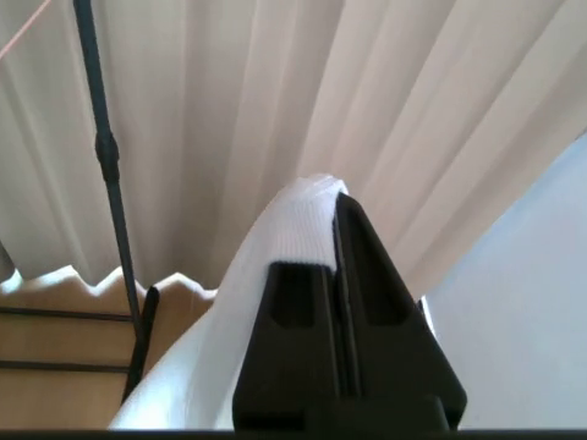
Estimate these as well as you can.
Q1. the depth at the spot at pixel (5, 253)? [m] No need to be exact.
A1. about 1.16 metres

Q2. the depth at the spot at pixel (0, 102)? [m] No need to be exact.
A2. about 0.83 metres

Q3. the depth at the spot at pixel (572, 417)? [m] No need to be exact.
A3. about 0.85 metres

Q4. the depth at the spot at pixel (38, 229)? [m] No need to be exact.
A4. about 1.13 metres

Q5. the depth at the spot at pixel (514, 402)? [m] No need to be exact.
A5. about 1.01 metres

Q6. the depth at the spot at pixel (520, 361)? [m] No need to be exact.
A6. about 1.00 metres

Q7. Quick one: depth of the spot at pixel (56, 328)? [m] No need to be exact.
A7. about 1.22 metres

